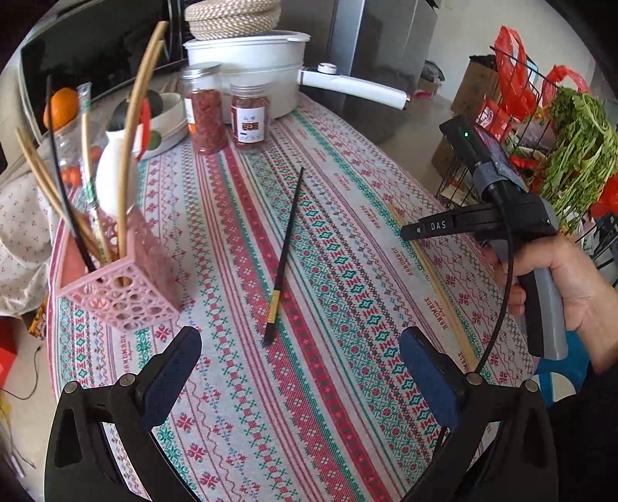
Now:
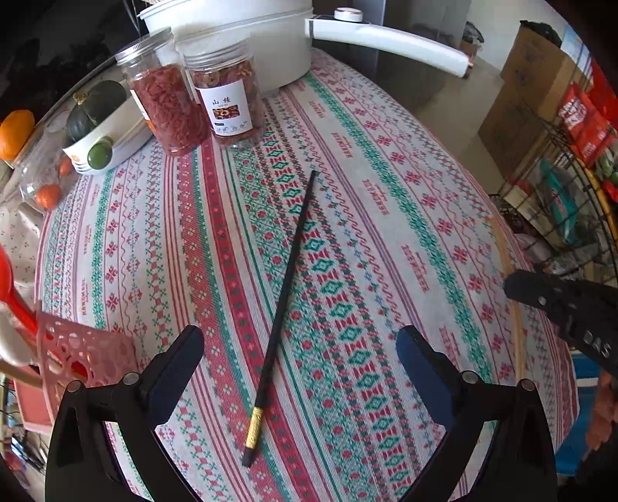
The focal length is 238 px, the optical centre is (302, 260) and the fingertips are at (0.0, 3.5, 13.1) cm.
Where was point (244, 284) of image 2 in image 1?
[263, 222]
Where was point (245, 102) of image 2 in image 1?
[262, 122]
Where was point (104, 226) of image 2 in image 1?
[143, 194]
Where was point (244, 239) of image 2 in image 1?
[261, 200]
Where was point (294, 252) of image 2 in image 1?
[294, 207]
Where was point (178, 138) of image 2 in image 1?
[209, 141]
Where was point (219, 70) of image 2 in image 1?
[250, 98]
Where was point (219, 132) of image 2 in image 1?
[241, 140]
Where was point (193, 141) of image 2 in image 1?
[217, 146]
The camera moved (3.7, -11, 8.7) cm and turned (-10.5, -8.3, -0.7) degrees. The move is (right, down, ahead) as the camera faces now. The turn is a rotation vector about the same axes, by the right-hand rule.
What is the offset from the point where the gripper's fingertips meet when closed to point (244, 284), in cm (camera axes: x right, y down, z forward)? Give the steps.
Same point in image 1: (263, 222)
Lens distortion: small
With the camera's turn undone = (263, 222) rotated by (10.5, 8.3, 0.7) degrees = (298, 176)
Disparity in y = 176 - 284 = -108 px
Pixels from centre = 176 - 260 = -84 px
Depth = (focal length * move down - pixels from centre * move ahead) / disparity = (238 * (-11) - (-84) * 8.7) / (-108) = (-2618 - (-730.8)) / (-108) = -1887.2 / (-108) = 17.5 cm
Right of the camera = (x - centre x) * depth / focal length = (244 - 302) * 17.5 / 238 = -4.3 cm
Down from the camera = (y - centre y) * depth / focal length = (284 - 260) * 17.5 / 238 = 1.8 cm
From the fingertips = (right, down, depth) - fingertips = (-4.3, 1.8, 17.5) - (0.0, 3.5, 13.1) = (-4.3, -1.7, 4.4) cm
Would the fingertips close on that exact spot? no
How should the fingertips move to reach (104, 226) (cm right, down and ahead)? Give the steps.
Same point in image 1: (143, 194)
Lens distortion: too large to triangulate
Depth by eye ≈ 19.7 cm
Right of the camera ≈ -22.2 cm
Down from the camera ≈ -3.8 cm
From the fingertips = (right, down, depth) - fingertips = (-22.2, -3.8, 19.7) - (0.0, 3.5, 13.1) = (-22.2, -7.3, 6.6) cm
Would the fingertips close on that exact spot? no
